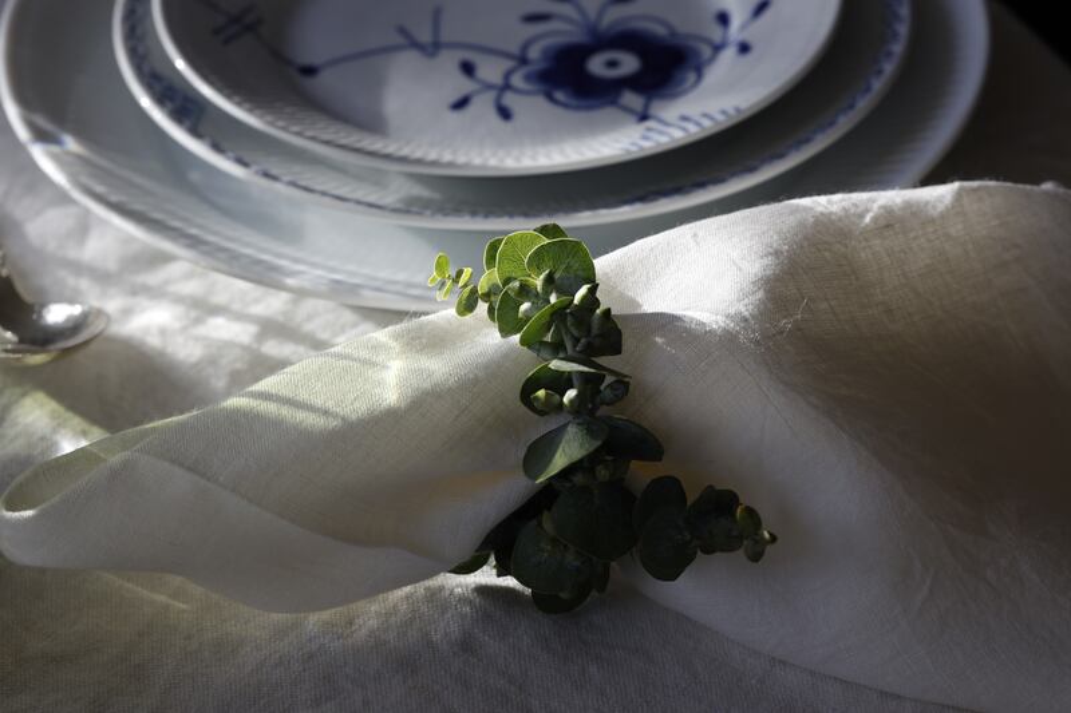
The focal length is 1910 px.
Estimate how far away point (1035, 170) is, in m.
0.69
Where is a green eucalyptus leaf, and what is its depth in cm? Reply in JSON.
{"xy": [562, 447], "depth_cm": 47.5}
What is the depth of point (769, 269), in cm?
52.7
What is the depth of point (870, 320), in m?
0.54
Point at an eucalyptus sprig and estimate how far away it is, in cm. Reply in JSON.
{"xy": [587, 438], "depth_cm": 47.2}
